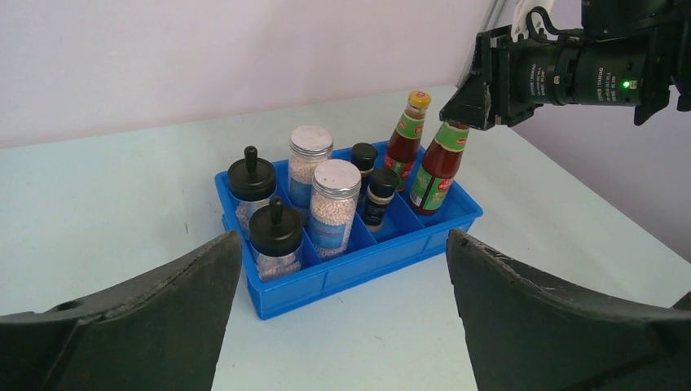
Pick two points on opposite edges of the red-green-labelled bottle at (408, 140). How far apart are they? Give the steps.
Real size: about 4.4 cm
Opposite edges: (392, 135), (419, 144)
Size in pixels = sqrt((419 - 392)^2 + (144 - 135)^2) = 28 px
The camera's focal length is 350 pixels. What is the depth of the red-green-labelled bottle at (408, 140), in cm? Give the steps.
Depth = focal length * real size / size in pixels = 350 * 4.4 / 28 = 55.0 cm
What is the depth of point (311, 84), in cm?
78.3
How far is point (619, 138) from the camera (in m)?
0.74
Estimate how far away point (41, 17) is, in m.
0.49
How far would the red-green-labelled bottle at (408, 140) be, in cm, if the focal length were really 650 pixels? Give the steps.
Depth = focal length * real size / size in pixels = 650 * 4.4 / 28 = 102.1 cm
